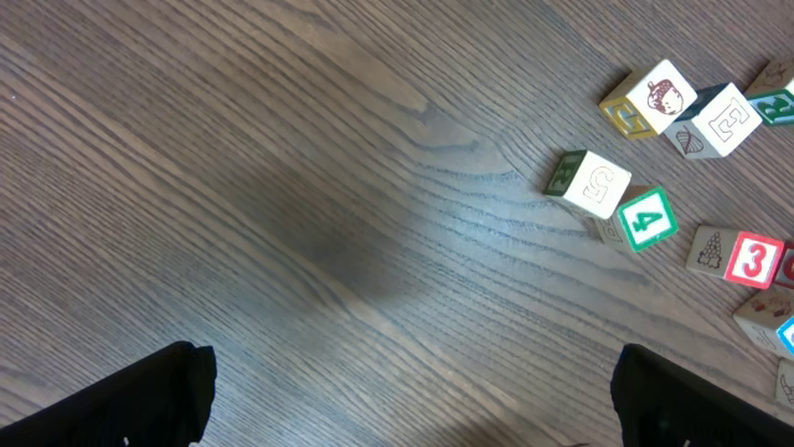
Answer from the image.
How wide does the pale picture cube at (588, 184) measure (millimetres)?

39 mm

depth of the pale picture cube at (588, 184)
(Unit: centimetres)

22.5 cm

